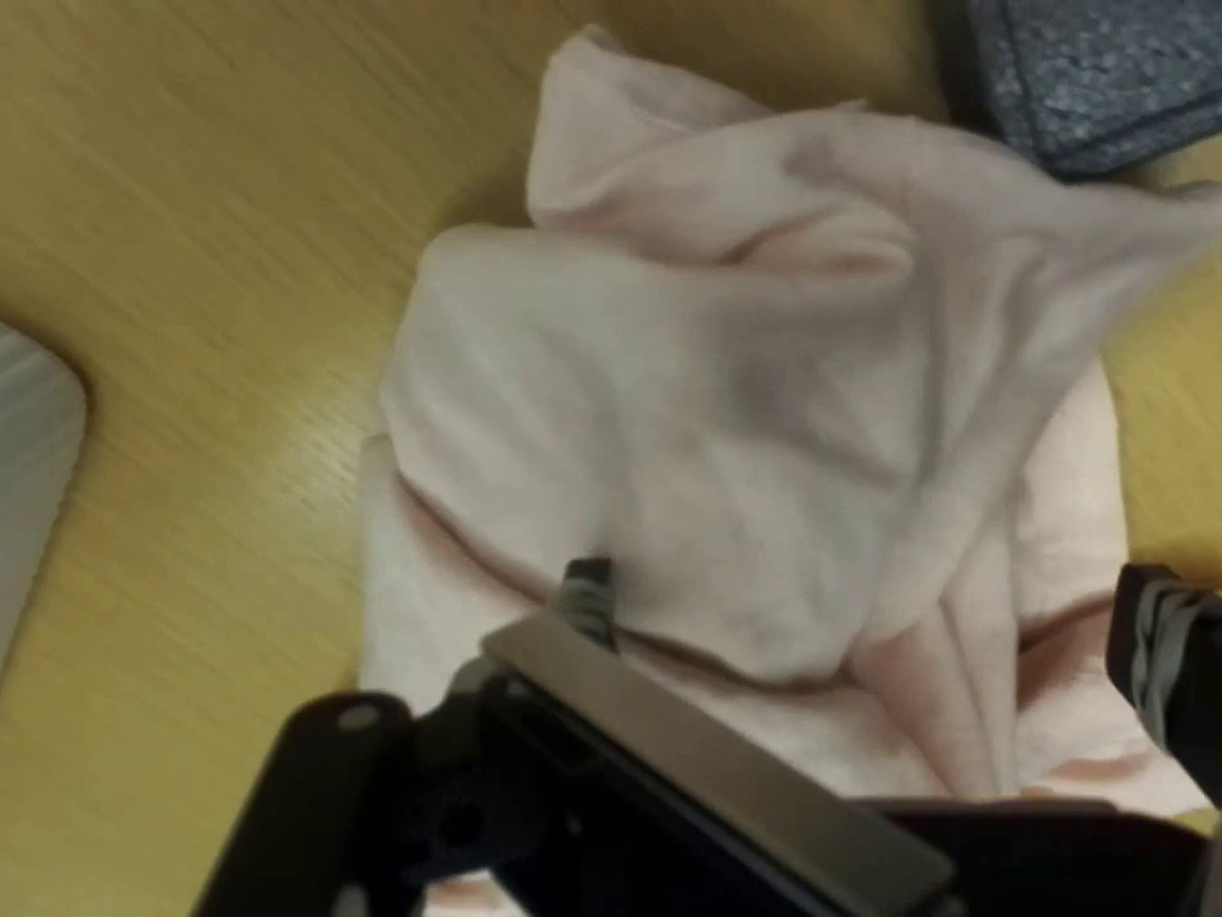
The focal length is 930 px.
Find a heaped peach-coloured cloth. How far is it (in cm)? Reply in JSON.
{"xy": [744, 380], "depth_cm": 15.4}
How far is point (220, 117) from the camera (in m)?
0.182
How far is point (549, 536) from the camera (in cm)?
16.7
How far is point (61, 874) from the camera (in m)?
0.291
